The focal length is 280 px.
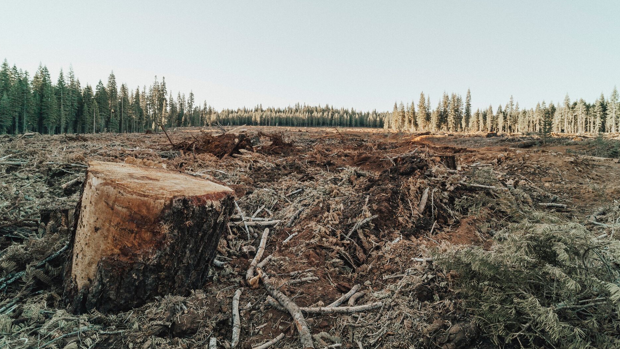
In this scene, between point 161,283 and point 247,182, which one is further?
point 247,182

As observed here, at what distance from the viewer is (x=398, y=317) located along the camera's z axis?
9.33 feet

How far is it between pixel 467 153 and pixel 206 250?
45.8 feet

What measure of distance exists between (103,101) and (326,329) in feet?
250

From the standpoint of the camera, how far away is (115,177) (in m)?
3.05

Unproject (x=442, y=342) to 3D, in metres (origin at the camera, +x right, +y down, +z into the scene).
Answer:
(1.15, 1.46, 2.41)

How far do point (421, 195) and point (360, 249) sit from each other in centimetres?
198

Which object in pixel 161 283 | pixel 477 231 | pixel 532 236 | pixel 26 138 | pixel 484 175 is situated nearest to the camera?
pixel 532 236

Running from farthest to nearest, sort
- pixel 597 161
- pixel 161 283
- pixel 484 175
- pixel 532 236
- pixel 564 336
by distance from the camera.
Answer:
pixel 597 161, pixel 484 175, pixel 161 283, pixel 532 236, pixel 564 336

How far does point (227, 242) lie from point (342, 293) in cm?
206

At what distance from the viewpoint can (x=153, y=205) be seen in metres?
2.80

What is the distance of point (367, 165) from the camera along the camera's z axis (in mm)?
8666

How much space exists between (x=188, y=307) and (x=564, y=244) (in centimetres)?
351

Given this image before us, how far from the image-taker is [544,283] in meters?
2.30

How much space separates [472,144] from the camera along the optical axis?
2851cm

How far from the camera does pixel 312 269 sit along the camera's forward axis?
12.8 feet

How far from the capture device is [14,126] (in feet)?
164

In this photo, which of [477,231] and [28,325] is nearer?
[28,325]

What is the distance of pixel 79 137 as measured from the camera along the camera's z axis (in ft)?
52.0

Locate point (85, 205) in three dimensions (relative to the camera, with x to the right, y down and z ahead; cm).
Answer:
(-245, 33, 300)

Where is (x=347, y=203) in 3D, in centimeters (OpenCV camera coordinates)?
(75, 58, 553)

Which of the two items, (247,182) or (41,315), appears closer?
(41,315)

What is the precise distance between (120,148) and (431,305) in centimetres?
1149
